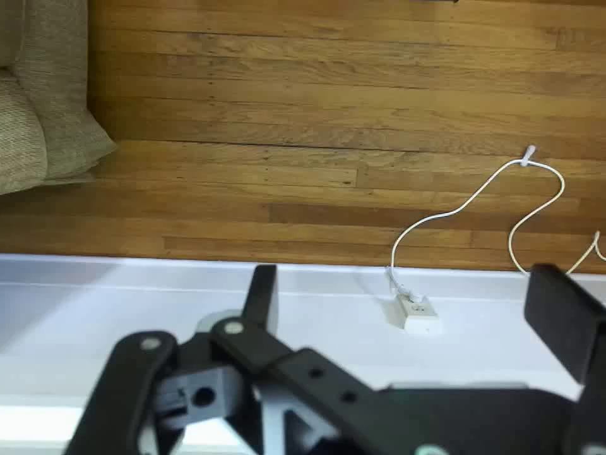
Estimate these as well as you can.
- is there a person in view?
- No, nobody is visible in the photo.
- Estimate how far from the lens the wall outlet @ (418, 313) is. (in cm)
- Somewhere near 97.1 cm.
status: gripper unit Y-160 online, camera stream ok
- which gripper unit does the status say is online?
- Unit Y-160
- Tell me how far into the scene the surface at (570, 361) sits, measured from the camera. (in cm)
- Roughly 13.2 cm from the viewpoint.
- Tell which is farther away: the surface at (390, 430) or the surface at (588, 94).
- It would be the surface at (588, 94).
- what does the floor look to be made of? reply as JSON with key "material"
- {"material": "wood"}
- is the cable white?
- Yes, it's white.
